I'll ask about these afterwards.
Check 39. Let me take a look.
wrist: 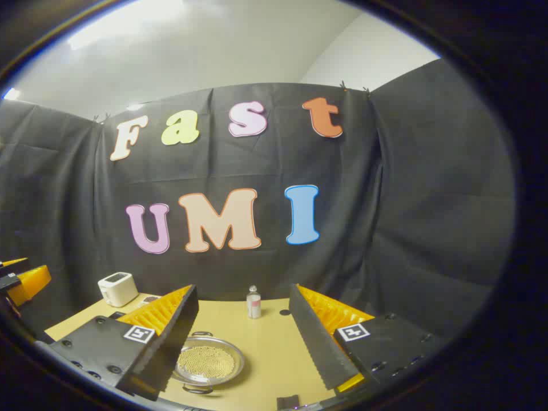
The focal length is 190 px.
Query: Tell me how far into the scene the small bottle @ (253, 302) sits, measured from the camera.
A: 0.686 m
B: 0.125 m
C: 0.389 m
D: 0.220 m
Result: A
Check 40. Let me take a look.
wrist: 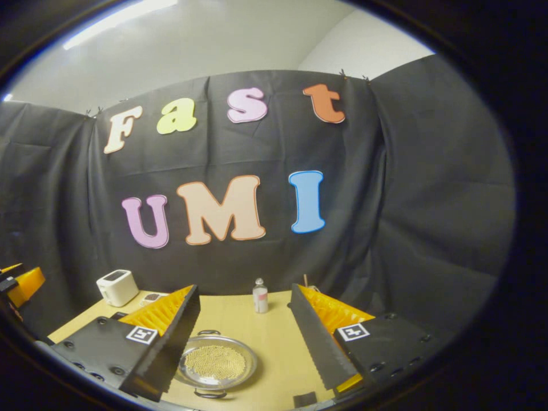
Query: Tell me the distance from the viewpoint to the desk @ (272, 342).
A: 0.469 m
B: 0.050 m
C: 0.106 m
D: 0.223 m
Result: A
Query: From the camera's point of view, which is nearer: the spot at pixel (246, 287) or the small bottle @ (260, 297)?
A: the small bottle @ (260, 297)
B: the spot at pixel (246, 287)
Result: A
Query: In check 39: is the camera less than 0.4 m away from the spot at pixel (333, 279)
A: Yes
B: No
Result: B
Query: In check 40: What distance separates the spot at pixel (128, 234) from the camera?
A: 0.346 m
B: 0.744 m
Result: B
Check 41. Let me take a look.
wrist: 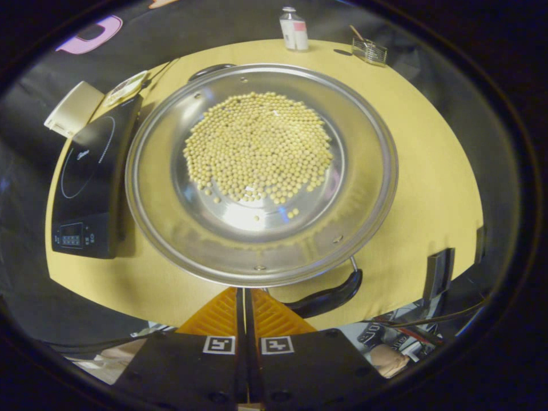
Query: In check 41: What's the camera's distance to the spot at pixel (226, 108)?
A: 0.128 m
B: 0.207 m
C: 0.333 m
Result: B
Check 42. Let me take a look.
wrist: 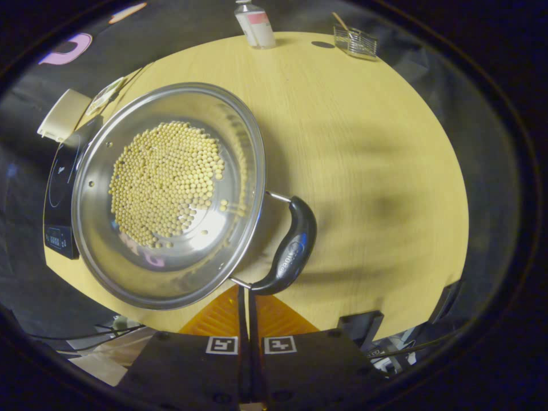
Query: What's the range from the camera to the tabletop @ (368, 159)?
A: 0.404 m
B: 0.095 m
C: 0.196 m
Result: C
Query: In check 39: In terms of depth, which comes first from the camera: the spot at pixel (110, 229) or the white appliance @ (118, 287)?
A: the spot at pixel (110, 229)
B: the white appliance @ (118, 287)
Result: B
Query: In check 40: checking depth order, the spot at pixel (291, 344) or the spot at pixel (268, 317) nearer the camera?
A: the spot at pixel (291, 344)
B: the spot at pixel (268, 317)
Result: A
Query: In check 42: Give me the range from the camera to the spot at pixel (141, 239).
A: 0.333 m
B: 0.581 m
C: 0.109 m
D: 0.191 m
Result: D
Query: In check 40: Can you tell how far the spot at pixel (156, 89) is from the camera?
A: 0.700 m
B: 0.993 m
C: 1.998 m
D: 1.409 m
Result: A
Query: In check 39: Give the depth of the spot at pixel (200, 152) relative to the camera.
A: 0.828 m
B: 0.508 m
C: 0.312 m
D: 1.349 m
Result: A
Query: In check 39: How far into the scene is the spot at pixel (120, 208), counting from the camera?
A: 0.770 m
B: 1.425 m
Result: A
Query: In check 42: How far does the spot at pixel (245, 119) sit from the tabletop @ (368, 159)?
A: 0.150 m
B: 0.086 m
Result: A
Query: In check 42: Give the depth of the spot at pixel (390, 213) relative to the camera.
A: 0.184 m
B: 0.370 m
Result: A
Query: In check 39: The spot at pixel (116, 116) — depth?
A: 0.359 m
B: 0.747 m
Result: B
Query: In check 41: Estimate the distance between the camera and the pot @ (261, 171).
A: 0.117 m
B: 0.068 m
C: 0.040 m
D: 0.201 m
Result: D
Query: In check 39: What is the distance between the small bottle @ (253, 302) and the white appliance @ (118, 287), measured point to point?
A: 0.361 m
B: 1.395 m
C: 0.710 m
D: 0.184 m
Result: C
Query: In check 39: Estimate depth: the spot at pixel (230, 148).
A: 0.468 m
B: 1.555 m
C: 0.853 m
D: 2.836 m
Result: C
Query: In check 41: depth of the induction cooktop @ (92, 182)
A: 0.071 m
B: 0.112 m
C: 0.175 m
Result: C
